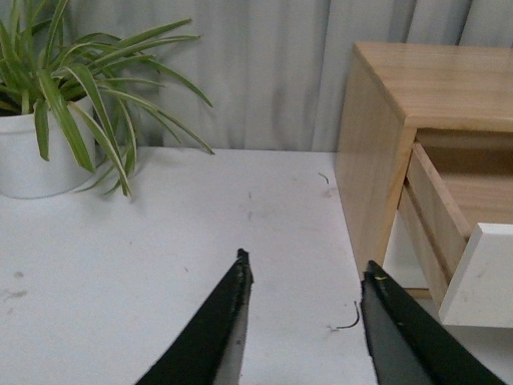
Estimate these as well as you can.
Does the drawer at [492, 213] lie on the left-hand or right-hand side of the gripper?
right
How far forward along the tool axis does the drawer at [492, 213] sit relative to the gripper's fingertips (cm)? Just the number.
21.3
